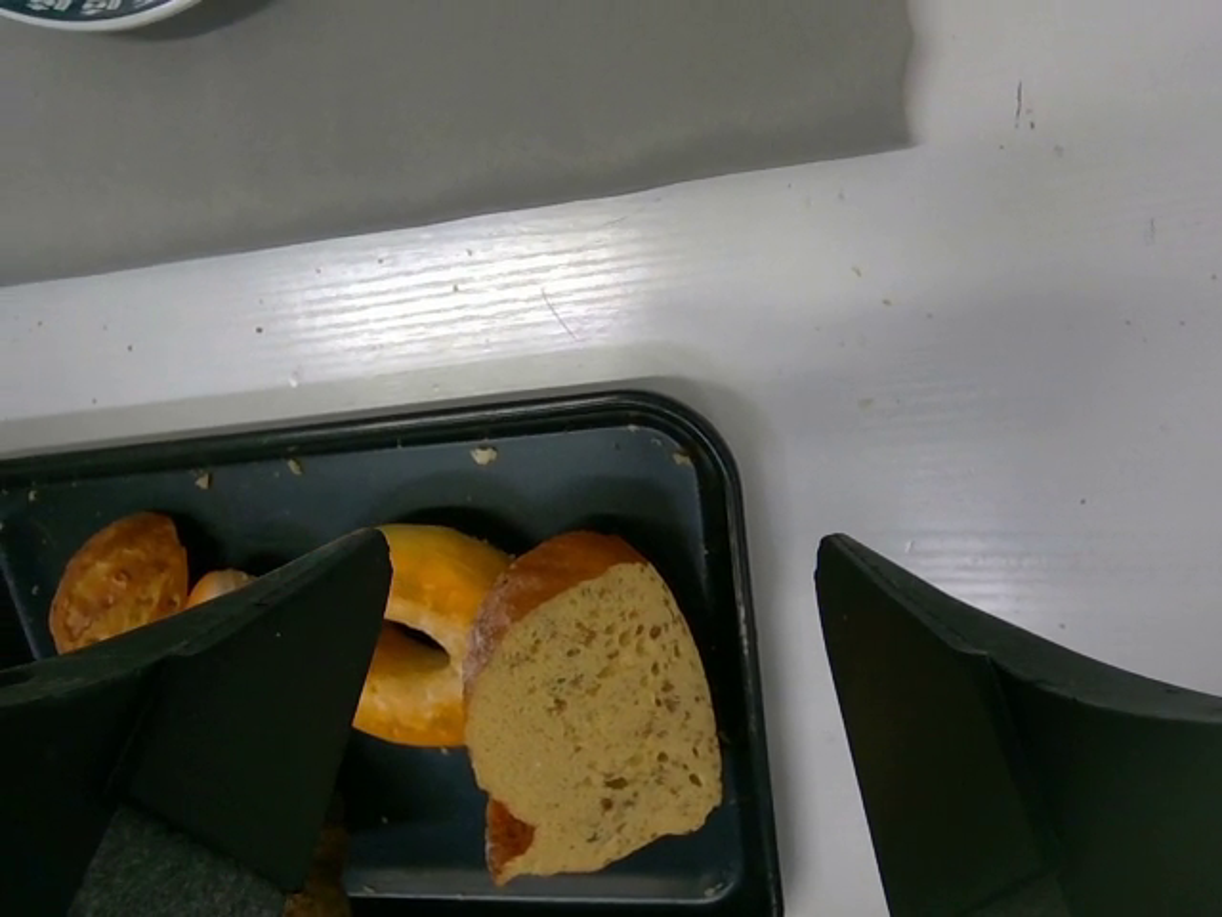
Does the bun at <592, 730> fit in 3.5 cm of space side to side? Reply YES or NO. NO
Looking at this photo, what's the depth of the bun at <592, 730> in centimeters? The bun at <592, 730> sits about 24.9 cm away.
